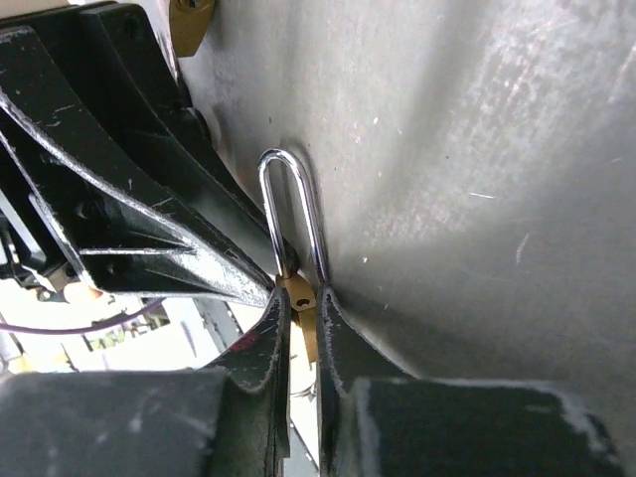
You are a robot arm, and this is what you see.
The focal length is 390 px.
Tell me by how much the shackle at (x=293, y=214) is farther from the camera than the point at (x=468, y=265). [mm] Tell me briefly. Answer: Estimated 68 millimeters.
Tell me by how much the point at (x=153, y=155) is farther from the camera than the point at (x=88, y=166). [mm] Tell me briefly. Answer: Estimated 33 millimeters.
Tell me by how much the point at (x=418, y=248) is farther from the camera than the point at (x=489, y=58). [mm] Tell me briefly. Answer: Estimated 32 millimeters.
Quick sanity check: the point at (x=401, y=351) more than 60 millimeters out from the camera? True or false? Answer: True.
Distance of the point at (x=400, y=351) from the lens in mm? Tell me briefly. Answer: Depth: 122 millimeters.
